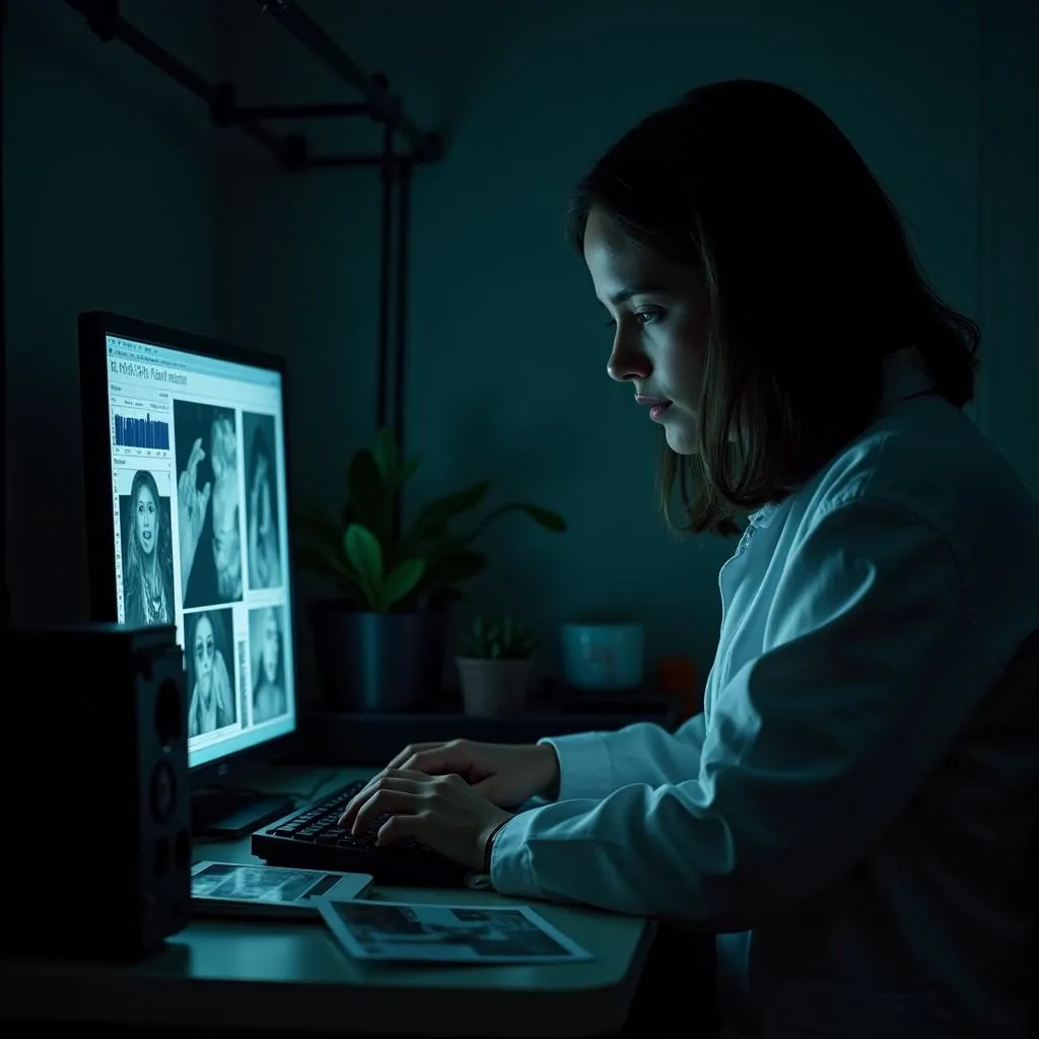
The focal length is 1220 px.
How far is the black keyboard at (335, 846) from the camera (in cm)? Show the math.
Edges: (252, 834), (466, 871)
True size ≈ 18.5 cm
Apparent size = √((466 - 252)² + (871 - 834)²) = 217 px
Depth = focal length · true size / apparent size = 1220 · 18.5 / 217 = 104.0 cm
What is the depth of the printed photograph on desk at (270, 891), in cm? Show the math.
Edges: (190, 886), (367, 895)
True size ≈ 13.9 cm
Apparent size = √((367 - 190)² + (895 - 886)²) = 177 px
Depth = focal length · true size / apparent size = 1220 · 13.9 / 177 = 95.8 cm
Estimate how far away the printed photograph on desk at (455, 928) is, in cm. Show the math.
Edges: (328, 929), (569, 938)
True size ≈ 16.8 cm
Apparent size = √((569 - 328)² + (938 - 929)²) = 241 px
Depth = focal length · true size / apparent size = 1220 · 16.8 / 241 = 85.0 cm
